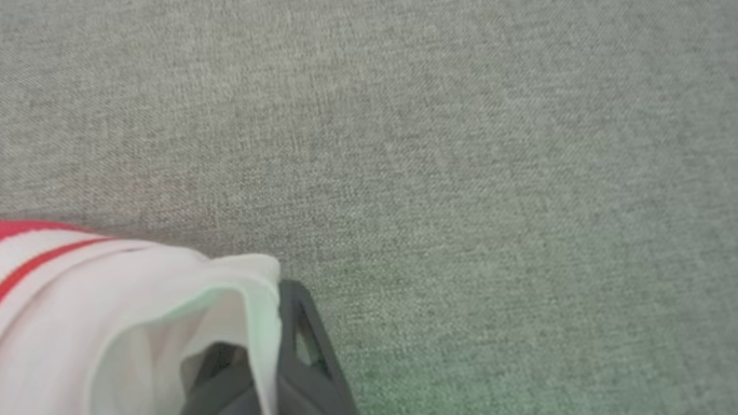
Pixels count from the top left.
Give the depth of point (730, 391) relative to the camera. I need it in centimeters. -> Close to 13.3 cm.
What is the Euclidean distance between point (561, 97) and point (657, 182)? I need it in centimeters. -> Just about 3.2 cm.
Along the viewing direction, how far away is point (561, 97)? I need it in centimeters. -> It's 16.0 cm away.
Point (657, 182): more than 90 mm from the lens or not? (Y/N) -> Y
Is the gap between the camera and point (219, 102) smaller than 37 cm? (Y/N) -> Y
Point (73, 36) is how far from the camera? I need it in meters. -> That's 0.165 m.
